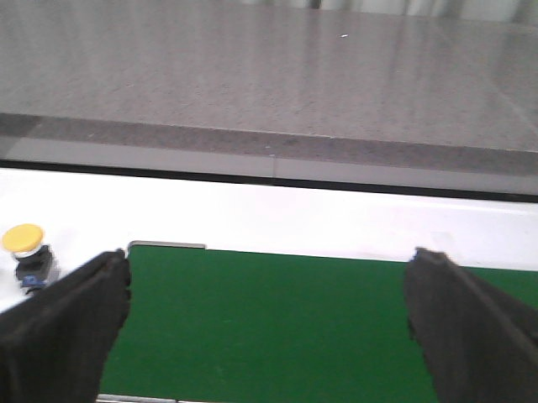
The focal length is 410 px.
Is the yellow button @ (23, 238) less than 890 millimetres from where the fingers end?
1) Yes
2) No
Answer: 1)
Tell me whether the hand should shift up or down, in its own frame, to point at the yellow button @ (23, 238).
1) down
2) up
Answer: 1)
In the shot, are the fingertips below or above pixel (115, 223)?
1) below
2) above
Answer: 1)
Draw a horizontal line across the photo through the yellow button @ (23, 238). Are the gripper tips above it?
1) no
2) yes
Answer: 1)
